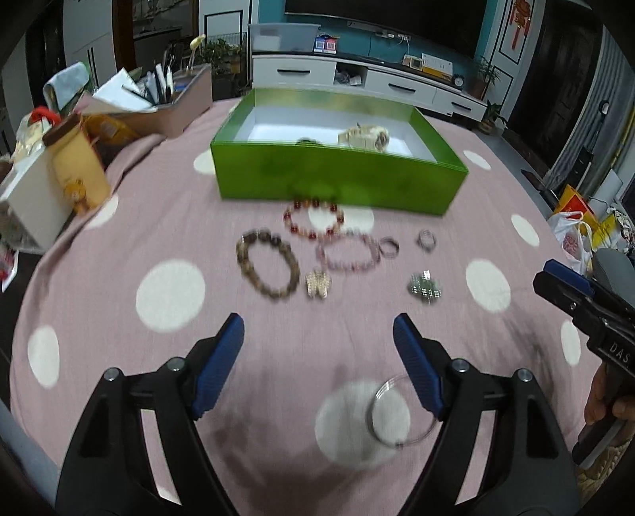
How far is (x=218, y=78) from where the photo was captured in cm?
129.7

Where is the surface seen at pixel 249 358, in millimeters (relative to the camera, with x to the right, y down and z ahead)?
(-50, 79, 164)

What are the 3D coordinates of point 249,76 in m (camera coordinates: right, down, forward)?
(-0.506, -1.292, 1.411)

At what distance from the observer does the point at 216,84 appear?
4.163 ft

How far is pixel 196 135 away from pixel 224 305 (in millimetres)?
325

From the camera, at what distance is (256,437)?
0.422 feet

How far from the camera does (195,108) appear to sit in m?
0.374

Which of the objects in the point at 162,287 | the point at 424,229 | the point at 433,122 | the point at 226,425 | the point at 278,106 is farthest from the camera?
the point at 433,122

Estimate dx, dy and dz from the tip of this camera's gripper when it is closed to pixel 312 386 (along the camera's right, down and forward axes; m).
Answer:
(-0.004, 0.063, 0.026)

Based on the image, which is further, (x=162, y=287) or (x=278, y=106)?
(x=278, y=106)

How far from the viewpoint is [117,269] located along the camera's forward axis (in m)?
0.188

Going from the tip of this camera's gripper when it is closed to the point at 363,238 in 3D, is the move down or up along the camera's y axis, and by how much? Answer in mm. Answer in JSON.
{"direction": "up", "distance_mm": 48}

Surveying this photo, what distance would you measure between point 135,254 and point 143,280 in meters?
0.038

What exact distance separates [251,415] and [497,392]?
15.1cm

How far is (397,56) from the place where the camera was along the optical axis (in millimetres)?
1510

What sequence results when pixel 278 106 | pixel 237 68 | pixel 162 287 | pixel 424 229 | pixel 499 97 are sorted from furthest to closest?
pixel 499 97, pixel 237 68, pixel 278 106, pixel 424 229, pixel 162 287

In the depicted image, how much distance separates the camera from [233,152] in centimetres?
20.9

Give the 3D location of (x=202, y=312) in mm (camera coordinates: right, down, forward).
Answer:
(-94, 50, 181)

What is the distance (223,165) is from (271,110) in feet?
0.663

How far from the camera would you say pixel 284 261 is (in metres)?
0.219

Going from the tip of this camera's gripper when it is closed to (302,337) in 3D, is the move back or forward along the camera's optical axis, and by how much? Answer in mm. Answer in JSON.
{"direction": "forward", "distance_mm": 49}

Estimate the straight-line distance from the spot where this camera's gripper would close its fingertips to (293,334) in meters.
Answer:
0.060

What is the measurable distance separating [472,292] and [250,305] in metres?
0.220

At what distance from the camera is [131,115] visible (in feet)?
0.876

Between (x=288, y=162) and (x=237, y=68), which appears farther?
(x=237, y=68)

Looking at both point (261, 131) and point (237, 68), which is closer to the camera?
point (261, 131)

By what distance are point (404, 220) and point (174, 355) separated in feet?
0.882
